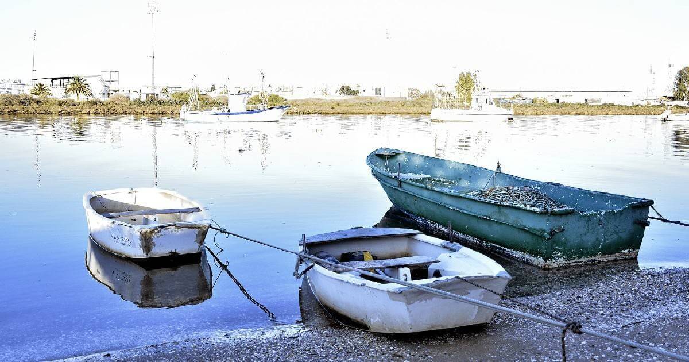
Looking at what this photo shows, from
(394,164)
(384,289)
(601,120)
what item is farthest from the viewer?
(601,120)

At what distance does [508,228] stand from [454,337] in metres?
3.72

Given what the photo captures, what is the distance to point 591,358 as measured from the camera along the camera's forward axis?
5898 millimetres

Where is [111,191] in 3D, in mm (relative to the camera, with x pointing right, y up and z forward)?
(-4461, -192, 11625)

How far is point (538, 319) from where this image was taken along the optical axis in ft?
15.4

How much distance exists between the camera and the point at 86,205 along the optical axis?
422 inches

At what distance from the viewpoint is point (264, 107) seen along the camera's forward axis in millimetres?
56156

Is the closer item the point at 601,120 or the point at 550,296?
the point at 550,296

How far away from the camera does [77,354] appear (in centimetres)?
629

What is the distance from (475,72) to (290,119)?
19.6 m

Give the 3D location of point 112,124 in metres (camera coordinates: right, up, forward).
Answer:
(-17.85, 4.30, 46.75)

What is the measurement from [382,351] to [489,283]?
1290 mm

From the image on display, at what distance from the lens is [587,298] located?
25.4ft

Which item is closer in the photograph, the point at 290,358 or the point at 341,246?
the point at 290,358

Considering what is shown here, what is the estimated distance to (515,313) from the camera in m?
4.85

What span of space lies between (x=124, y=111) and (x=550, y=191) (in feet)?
213

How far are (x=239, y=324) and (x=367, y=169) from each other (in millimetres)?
14580

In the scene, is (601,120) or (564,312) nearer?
(564,312)

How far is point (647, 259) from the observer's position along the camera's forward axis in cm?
1002

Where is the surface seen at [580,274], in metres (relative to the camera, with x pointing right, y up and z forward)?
(3.48, -1.37, 8.95)

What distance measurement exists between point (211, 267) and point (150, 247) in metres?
1.01

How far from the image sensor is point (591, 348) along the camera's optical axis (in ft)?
20.0

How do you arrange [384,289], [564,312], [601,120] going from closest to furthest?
[384,289] → [564,312] → [601,120]
